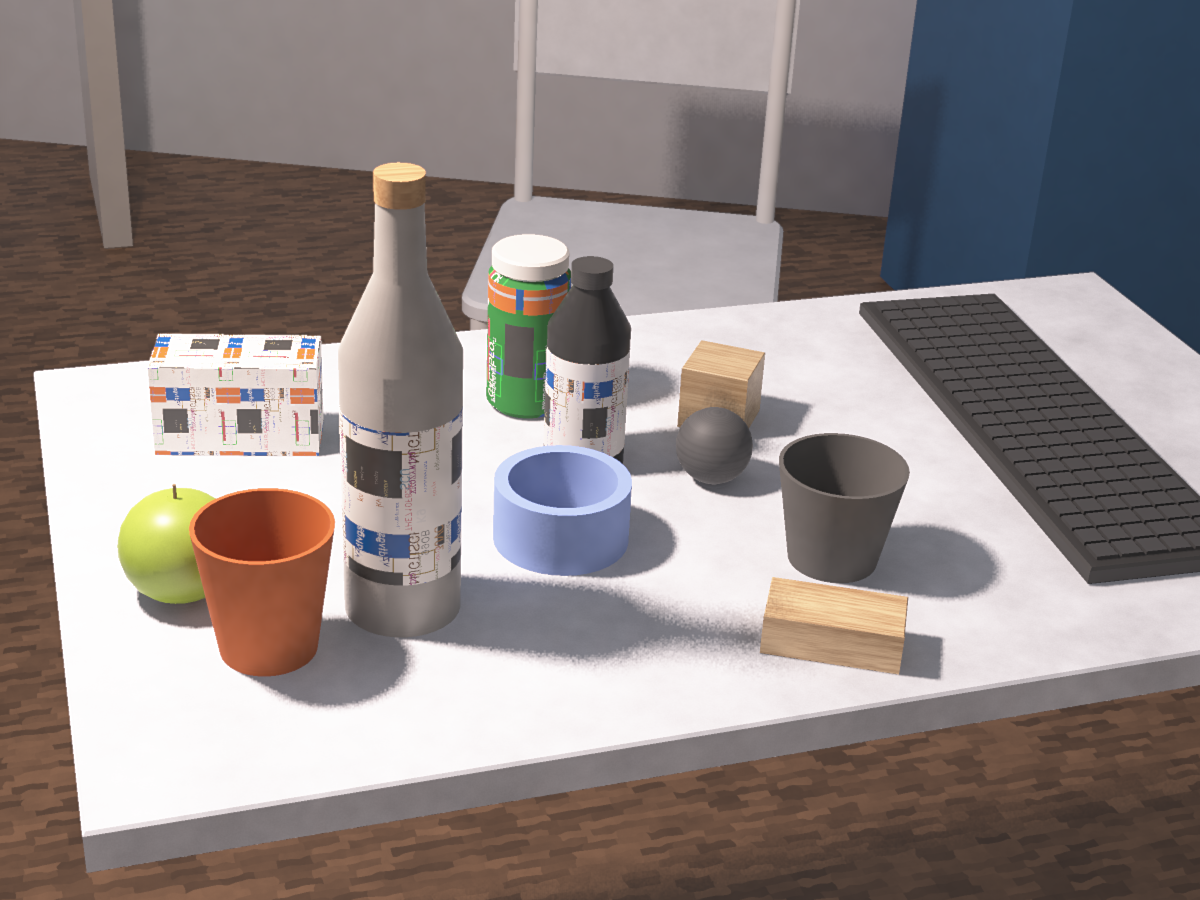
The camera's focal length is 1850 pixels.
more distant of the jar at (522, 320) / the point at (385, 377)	The jar at (522, 320).
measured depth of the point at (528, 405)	1.43 meters.
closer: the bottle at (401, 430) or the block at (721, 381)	The bottle.
